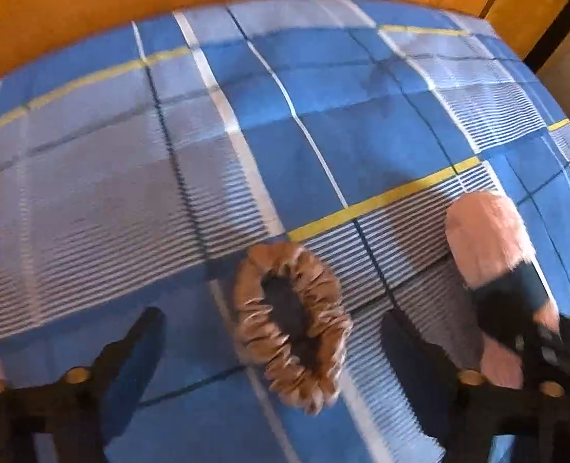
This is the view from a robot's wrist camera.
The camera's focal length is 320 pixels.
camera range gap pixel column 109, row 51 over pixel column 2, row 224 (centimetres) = 6
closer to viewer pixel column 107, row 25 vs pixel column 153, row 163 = pixel column 153, row 163
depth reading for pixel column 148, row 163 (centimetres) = 16
